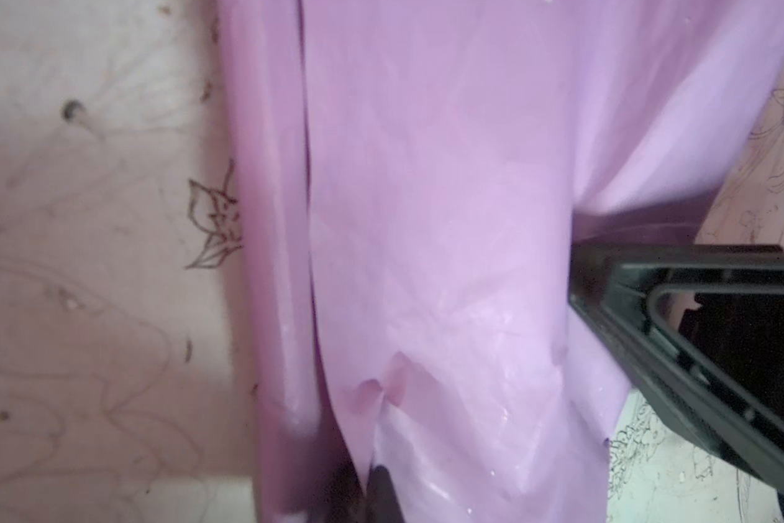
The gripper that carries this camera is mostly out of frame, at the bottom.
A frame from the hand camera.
Across and up/down, how far is the lilac paper wrap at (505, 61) from where the TCP is pointing? Measure in mm. No need to be exact. Right: 29 millimetres; up: 82 millimetres.
Report the distance the lilac paper wrap lies ahead of the fingertips along the gripper's heading. Measure in mm. No need to be exact. 27 millimetres.
